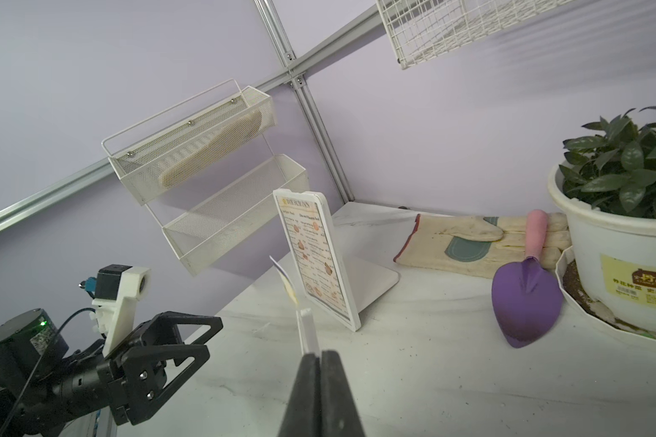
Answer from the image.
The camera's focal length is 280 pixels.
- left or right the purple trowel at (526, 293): right
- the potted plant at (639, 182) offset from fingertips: right: 249 millimetres; up: 4 millimetres; forward: 145 millimetres
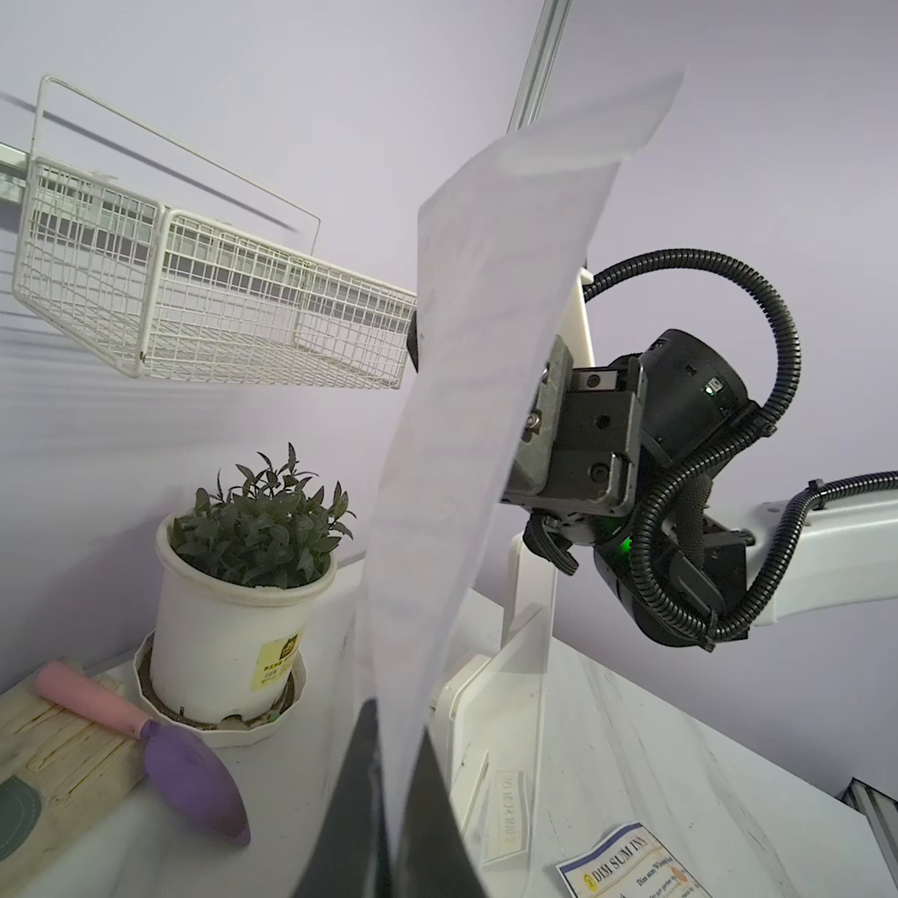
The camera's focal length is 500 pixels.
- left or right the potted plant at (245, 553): left
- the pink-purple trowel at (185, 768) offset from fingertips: left: 157 millimetres; down: 285 millimetres; forward: 170 millimetres
